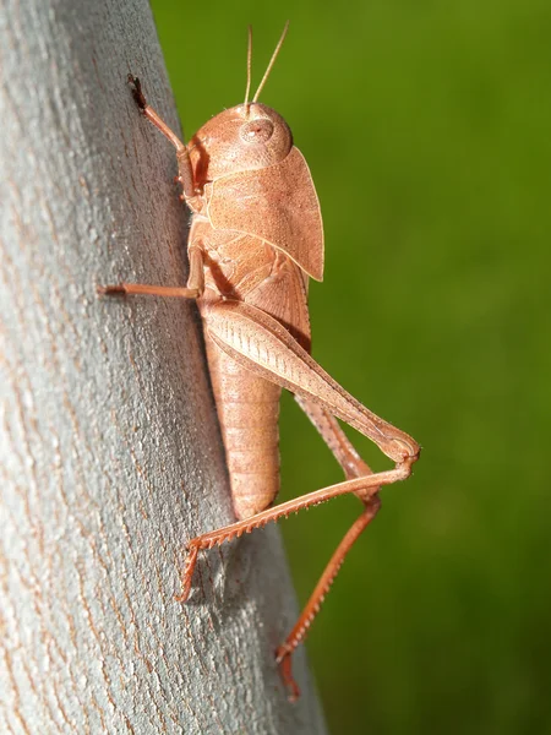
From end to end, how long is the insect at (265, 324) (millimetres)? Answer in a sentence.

I'd say 64 mm.

